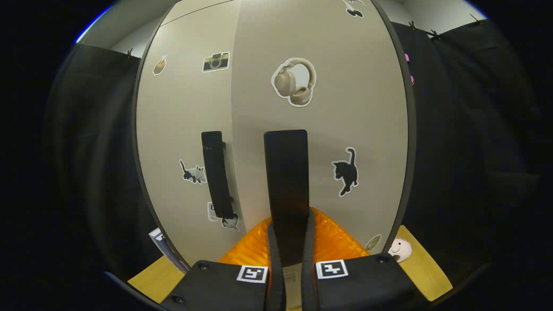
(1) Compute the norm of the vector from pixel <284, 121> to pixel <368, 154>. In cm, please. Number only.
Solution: 6.3
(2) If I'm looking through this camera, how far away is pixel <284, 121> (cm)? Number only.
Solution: 9.5
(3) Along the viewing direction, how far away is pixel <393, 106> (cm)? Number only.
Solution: 9.4
